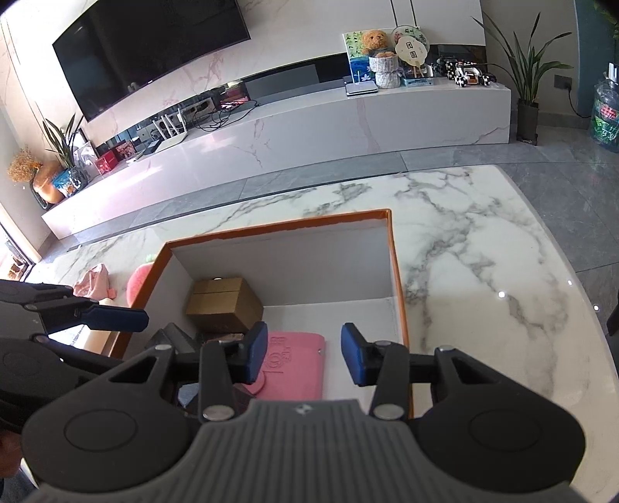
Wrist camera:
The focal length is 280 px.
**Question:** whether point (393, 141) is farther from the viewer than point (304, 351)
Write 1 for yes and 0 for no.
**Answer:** 1

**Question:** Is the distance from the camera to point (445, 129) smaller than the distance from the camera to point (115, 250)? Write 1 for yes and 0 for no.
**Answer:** 0

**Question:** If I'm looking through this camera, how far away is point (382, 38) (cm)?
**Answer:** Around 101.0 cm

